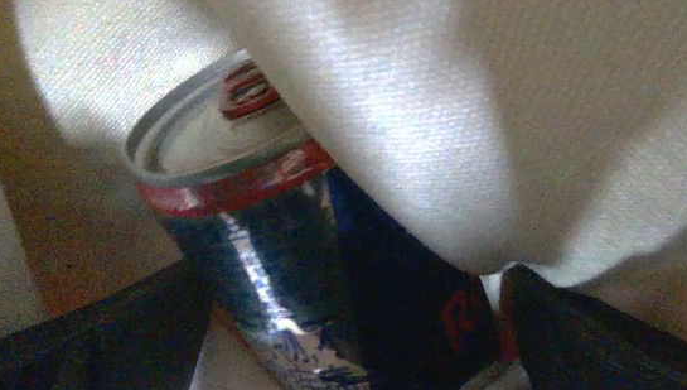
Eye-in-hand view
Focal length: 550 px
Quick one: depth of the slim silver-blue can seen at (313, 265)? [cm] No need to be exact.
around 10 cm
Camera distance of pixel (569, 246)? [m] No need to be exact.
around 0.10 m
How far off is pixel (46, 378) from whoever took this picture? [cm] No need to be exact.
around 7 cm
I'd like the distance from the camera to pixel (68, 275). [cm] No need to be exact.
around 14 cm
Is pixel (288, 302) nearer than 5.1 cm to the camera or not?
no
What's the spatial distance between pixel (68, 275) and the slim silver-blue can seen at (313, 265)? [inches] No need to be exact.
around 3 in
